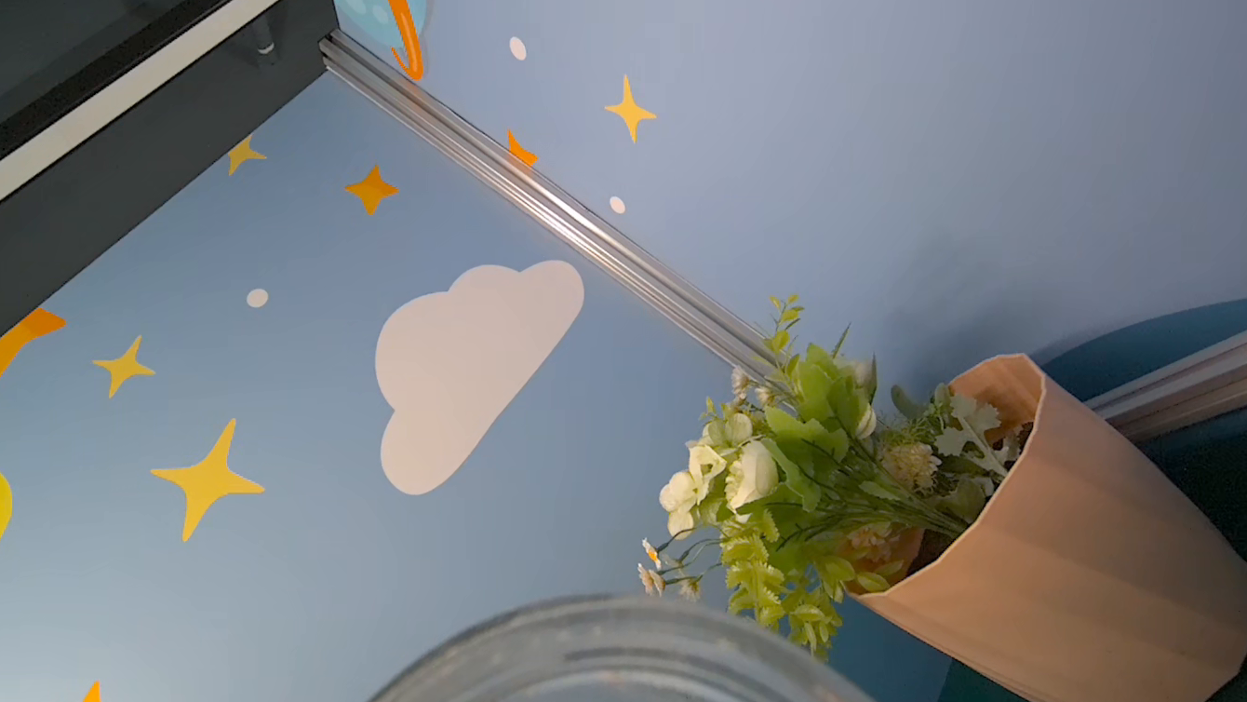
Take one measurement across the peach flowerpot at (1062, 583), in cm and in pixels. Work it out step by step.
Real size ≈ 15.8 cm
Edges: (1003, 685), (1139, 451)
Size in pixels = √((1139 - 1003)² + (685 - 451)²) = 271 px
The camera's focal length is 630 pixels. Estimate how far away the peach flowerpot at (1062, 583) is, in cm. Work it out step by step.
Depth = focal length × real size / size in pixels = 630 × 15.8 / 271 = 36.7 cm
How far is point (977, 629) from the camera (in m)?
0.39
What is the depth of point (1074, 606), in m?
0.37
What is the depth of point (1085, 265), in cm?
45.0
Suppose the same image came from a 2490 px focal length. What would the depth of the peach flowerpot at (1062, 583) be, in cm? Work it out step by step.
Depth = focal length × real size / size in pixels = 2490 × 15.8 / 271 = 145.2 cm
